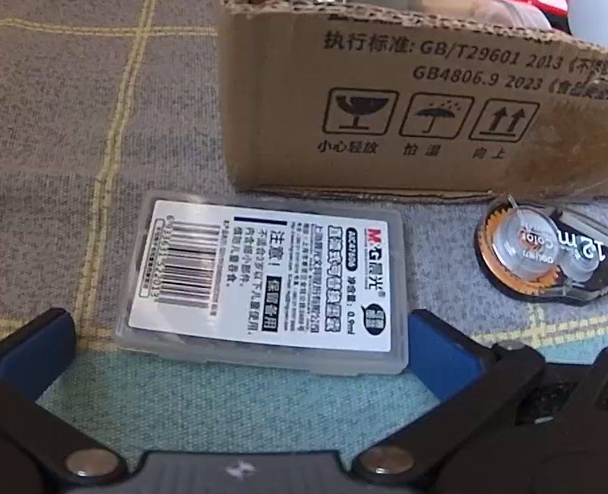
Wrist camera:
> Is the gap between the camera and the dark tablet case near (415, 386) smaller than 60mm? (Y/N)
I don't see any dark tablet case in this image.
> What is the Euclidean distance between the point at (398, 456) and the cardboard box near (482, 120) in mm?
Straight line: 113mm.
